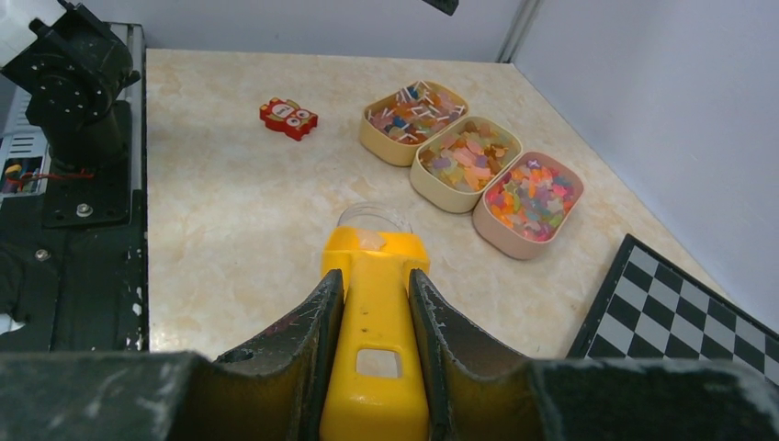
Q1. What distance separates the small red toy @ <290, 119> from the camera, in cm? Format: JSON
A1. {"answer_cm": 53.8}

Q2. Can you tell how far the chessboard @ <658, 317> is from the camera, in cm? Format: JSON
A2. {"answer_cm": 46.2}

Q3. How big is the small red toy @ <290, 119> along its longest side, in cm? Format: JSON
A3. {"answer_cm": 7.3}

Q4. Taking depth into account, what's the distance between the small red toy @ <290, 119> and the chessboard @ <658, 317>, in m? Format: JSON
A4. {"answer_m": 0.521}

